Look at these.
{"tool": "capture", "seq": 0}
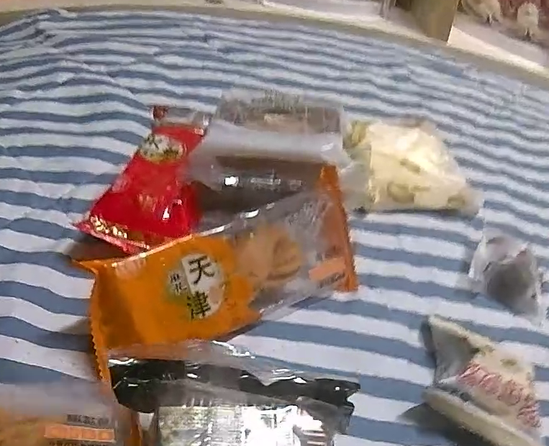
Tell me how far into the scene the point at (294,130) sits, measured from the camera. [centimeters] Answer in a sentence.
From where the picture was taken, the point at (294,130) is about 28.2 cm away.

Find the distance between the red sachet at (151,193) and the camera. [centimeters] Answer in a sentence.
The red sachet at (151,193) lies at roughly 25.1 cm from the camera.

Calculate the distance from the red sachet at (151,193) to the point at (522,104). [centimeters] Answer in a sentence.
A string stretched from the red sachet at (151,193) to the point at (522,104) would measure 39.2 cm.

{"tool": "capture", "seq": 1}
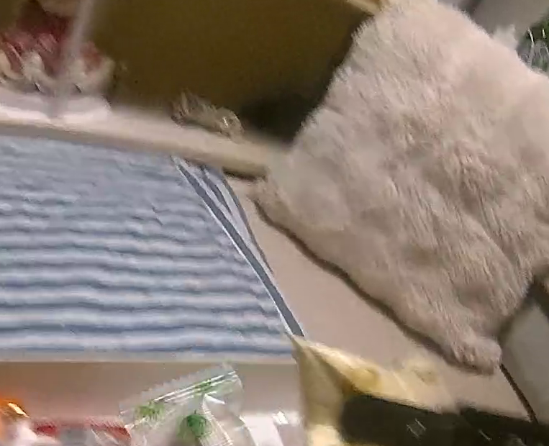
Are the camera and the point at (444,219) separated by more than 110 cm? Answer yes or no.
No

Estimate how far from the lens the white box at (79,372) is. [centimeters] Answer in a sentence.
In camera coordinates, the white box at (79,372) has a depth of 28.0 cm.

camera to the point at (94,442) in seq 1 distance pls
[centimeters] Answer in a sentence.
The depth of the point at (94,442) in seq 1 is 25.6 cm.

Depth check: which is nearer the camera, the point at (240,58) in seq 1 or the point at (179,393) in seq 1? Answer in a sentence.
When the point at (240,58) in seq 1 and the point at (179,393) in seq 1 are compared by distance to the camera, the closer is the point at (179,393) in seq 1.

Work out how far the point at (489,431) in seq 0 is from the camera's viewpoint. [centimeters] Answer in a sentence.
Looking through the camera, the point at (489,431) in seq 0 is about 20.7 cm away.

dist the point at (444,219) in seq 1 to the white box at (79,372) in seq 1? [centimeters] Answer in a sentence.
Going straight from the point at (444,219) in seq 1 to the white box at (79,372) in seq 1 covers 42.5 cm.

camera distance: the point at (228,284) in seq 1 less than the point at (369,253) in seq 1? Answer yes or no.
Yes

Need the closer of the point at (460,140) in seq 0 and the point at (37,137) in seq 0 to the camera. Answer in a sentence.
Out of the point at (460,140) in seq 0 and the point at (37,137) in seq 0, closest to the camera is the point at (37,137) in seq 0.

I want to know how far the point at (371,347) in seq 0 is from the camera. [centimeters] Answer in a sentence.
The depth of the point at (371,347) in seq 0 is 24.2 cm.

